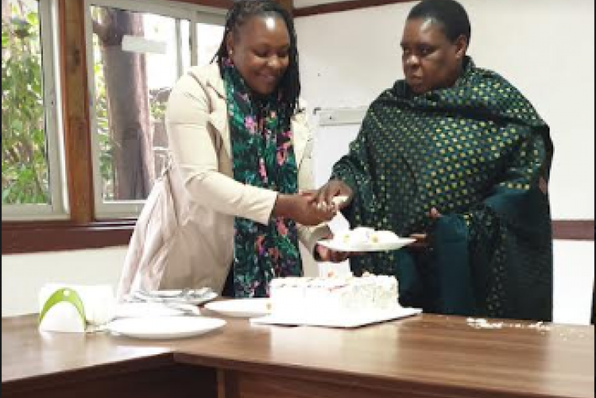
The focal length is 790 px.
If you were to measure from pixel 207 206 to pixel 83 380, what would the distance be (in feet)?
2.14

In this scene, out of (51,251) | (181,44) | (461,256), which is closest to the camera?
(461,256)

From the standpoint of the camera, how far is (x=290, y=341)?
1.20 m

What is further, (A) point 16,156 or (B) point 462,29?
(B) point 462,29

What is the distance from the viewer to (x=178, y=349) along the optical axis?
3.88ft

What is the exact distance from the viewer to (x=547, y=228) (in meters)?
1.73

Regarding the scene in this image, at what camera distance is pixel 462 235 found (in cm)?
162

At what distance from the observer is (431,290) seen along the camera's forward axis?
1706 mm

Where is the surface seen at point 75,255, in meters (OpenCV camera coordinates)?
(-0.78, 0.20, 2.76)

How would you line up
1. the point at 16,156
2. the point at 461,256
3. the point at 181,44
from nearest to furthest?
the point at 16,156, the point at 461,256, the point at 181,44

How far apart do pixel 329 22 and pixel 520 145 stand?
193cm

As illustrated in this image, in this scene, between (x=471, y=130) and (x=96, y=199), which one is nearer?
(x=471, y=130)

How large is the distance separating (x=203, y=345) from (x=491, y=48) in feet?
7.39

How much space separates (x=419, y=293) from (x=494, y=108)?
0.46 meters

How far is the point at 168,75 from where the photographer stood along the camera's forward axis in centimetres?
322

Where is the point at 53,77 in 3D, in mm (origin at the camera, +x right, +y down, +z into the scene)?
(-862, -429, 2770)

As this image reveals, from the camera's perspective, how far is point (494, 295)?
5.59ft

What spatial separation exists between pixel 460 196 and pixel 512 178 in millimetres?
117

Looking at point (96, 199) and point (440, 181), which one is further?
point (96, 199)

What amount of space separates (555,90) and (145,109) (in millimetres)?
1586

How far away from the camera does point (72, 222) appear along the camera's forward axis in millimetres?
2785

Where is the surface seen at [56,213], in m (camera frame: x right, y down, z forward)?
(-0.84, 0.05, 2.74)

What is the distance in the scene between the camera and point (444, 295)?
5.41 feet
